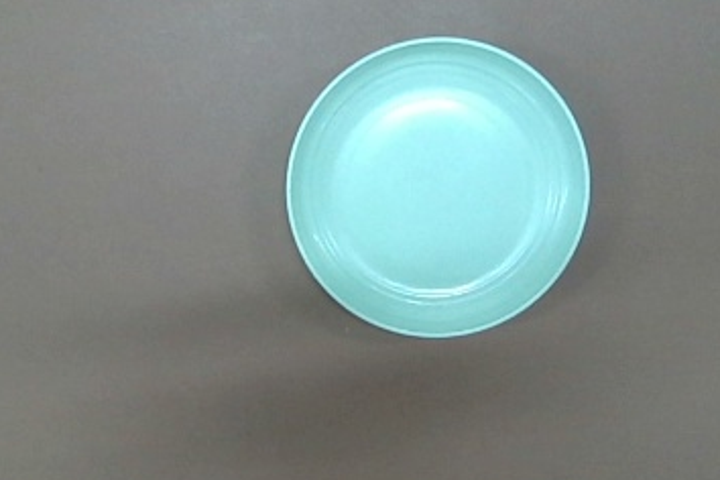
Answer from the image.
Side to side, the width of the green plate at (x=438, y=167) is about 20 cm.
